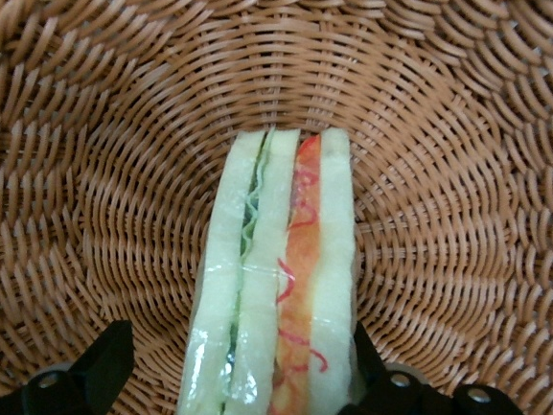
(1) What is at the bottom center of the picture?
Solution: It is a sandwich with green and orange-red fillings.
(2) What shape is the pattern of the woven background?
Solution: The weave forms round rings spreading out from a center.
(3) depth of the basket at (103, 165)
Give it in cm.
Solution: 18.2 cm.
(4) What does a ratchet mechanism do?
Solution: It allows motion in one direction while blocking it in the other.
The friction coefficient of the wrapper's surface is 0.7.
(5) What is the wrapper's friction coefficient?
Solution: 0.7
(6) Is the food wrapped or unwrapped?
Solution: Wrapped in clear plastic
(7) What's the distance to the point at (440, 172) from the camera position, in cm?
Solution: 16.7 cm.
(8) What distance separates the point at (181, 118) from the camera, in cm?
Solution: 17.1 cm.
